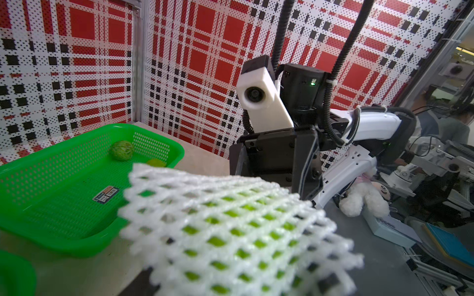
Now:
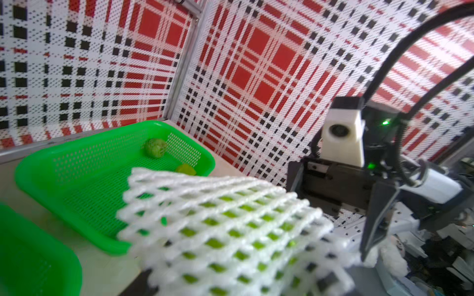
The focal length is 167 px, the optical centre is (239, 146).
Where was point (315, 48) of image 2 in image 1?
[262, 12]
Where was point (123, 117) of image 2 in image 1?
[86, 128]
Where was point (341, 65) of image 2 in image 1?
[291, 25]
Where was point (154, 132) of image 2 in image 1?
[117, 135]
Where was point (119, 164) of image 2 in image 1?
[85, 173]
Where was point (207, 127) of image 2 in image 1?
[179, 120]
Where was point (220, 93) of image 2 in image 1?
[182, 82]
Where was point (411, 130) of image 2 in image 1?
[371, 75]
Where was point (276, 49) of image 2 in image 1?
[224, 23]
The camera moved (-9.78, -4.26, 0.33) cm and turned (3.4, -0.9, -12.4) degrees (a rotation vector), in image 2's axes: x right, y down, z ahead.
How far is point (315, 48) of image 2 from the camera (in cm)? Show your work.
Same point in image 1: (262, 12)
Lens distortion: small, but non-square pixels can throw off triangulation
Depth ≈ 59.8 cm
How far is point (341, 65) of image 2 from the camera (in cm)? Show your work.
Same point in image 1: (291, 25)
Lens distortion: small, but non-square pixels can throw off triangulation
Depth ≈ 59.2 cm
